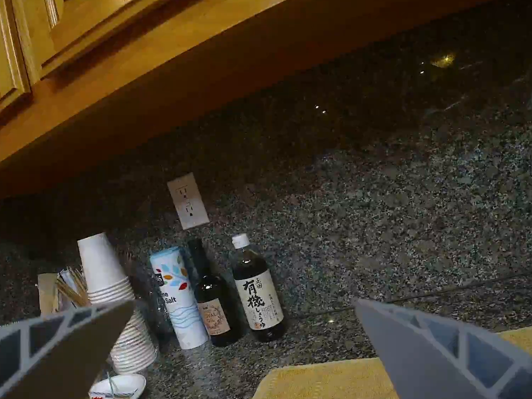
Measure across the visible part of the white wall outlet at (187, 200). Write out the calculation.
Actual size ≈ 11.0 cm
Endpoints: (179, 177), (196, 225)
Apparent size = sqrt((196 - 179)^2 + (225 - 177)^2) = 51 px
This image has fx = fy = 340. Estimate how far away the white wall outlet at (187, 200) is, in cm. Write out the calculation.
Distance = focal length * actual size / apparent size = 340 * 11.0 / 51 = 73.3 cm
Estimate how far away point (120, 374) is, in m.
0.636
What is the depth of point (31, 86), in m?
0.480
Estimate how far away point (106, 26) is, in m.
0.392
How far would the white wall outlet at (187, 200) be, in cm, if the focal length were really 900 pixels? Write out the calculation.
Distance = focal length * actual size / apparent size = 900 * 11.0 / 51 = 194.1 cm
